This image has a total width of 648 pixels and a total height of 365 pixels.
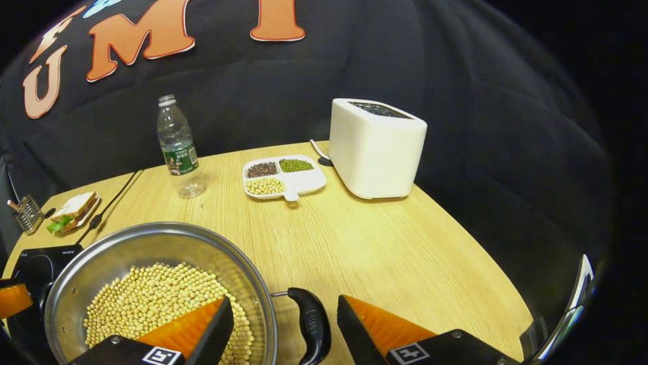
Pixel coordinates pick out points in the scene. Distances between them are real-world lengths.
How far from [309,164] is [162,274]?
0.343m

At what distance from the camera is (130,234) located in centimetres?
16.7

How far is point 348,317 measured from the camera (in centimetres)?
11.3

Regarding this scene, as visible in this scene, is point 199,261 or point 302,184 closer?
point 199,261

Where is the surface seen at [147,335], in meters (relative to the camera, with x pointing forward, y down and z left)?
(0.055, 0.086, 0.085)

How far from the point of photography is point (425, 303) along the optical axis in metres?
0.192

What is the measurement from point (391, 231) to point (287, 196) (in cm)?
16.7

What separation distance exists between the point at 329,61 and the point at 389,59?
213 mm

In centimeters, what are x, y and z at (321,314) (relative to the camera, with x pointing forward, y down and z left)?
(11.2, 9.0, -0.2)

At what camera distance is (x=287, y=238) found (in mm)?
277

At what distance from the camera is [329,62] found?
1.840 feet

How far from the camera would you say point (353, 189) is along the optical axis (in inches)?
13.83

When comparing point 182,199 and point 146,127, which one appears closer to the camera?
point 182,199

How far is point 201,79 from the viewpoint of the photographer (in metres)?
0.454

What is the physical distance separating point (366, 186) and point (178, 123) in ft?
1.073

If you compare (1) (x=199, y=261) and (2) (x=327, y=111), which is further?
(2) (x=327, y=111)

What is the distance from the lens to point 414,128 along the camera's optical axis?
28.9cm
